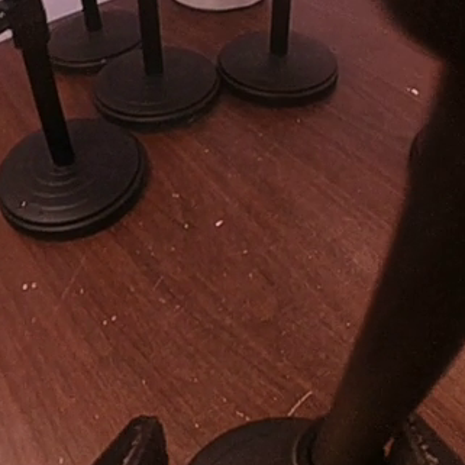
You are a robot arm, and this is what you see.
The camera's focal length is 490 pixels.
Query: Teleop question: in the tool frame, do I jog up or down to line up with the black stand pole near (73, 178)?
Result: Shift down.
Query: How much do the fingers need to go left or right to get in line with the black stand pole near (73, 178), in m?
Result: Estimate: 0.134 m left.
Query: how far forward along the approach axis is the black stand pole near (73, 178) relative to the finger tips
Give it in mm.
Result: Around 224 mm to go.
